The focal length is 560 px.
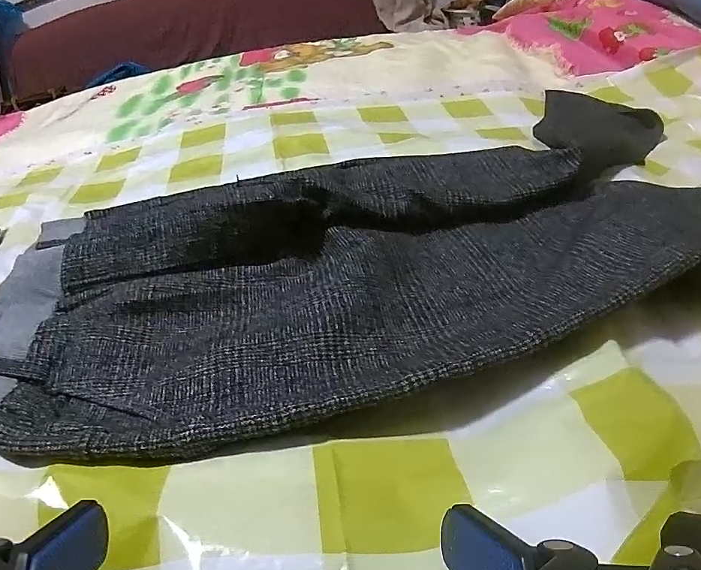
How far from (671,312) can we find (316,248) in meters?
0.215

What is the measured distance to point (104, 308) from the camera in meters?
0.294

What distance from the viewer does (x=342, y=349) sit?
264mm

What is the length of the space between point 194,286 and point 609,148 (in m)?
0.383

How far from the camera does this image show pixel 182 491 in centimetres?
18.1

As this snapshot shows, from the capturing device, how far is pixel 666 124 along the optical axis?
1.872ft

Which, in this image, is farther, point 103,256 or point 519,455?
point 103,256

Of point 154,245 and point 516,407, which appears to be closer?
point 516,407

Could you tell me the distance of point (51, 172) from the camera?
25.16 inches

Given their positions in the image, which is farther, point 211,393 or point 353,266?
point 353,266

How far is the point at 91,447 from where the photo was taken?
0.637 ft

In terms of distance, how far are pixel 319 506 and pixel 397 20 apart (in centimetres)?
216.9

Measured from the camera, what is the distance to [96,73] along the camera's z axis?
204.8 cm

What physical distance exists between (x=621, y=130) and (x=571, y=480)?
1.511ft

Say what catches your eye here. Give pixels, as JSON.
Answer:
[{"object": "maroon window seat", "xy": [197, 23]}]

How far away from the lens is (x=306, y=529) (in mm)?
167

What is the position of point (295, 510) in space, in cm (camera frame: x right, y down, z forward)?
(-1.7, 7.4, 17.4)

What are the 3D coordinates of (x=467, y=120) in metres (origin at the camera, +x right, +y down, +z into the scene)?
(0.141, -0.198, 0.638)
